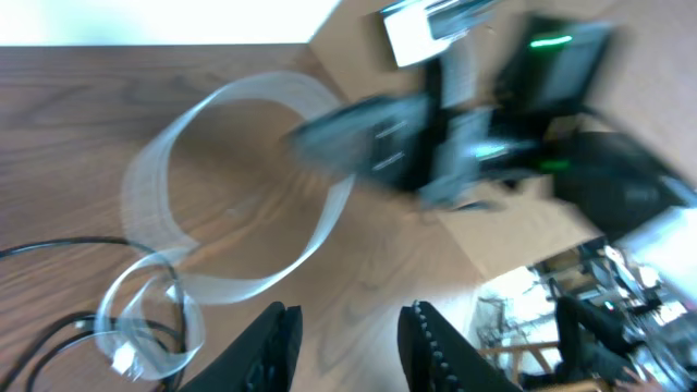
- the spot at (437,291) camera distance (centimetres): 78
- farther one between the spot at (387,374) and the spot at (634,350): spot at (634,350)
- the spot at (257,78) distance from lens (centimetres): 73
- z offset the spot at (594,340) from the spot at (208,305) (centimetres): 120
- depth to the spot at (107,172) (centimetres): 43
- the spot at (387,374) to the spot at (594,340) straight line (centimetres): 156
